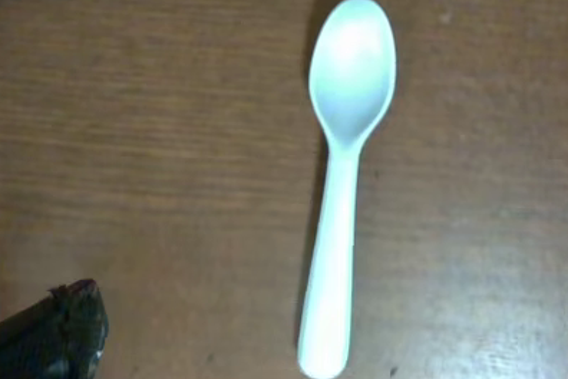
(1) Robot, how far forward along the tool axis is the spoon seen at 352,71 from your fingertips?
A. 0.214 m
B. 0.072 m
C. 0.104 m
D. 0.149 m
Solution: C.
